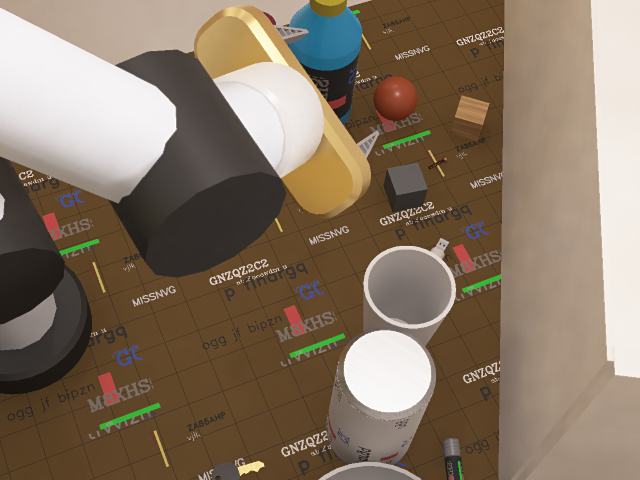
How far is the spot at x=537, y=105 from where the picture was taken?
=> Roughly 76.6 cm.
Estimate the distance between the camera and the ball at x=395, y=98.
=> Somewhere near 87.4 cm.
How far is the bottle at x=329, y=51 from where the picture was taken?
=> It's about 80.1 cm away.
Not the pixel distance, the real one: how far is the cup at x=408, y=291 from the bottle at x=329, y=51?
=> About 20.6 cm.
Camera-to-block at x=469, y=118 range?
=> 88.0 cm, roughly.
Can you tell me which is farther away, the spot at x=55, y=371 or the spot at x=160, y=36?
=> It would be the spot at x=160, y=36.
